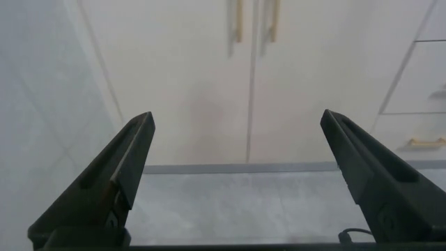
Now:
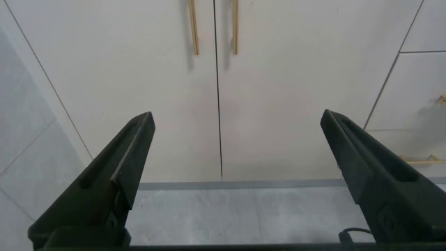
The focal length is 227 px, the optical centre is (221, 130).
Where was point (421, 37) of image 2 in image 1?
[436, 27]
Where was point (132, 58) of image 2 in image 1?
[179, 44]
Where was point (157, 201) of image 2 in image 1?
[184, 184]
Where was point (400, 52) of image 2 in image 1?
[416, 41]
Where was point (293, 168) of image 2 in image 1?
[314, 151]
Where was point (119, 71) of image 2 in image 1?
[166, 56]
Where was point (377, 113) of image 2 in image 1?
[393, 98]
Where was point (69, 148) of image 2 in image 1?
[110, 129]
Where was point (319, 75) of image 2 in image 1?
[344, 62]
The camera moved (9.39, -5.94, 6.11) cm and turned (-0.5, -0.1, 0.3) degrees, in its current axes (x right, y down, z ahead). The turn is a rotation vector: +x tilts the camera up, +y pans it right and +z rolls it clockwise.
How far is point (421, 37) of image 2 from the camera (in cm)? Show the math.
In image 1: (436, 27)
Lens distortion: too large to triangulate
Depth by eye ≈ 46.8 cm
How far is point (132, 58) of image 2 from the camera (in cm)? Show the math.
In image 1: (179, 44)
Lens distortion: small
With the camera's turn undone = (179, 44) rotated by (0.5, 0.1, -0.3) degrees = (179, 42)
Shift in x = 179 - 132 = 47 px
Pixels from centre = 179 - 221 = -42 px
Depth = (focal length · move right - pixels from centre · move ahead) / shift = (227 · 9.39 - (-42) · 6.11) / 47 = (2131.53 - (-256.62)) / 47 = 2388.15 / 47 = 50.8 cm
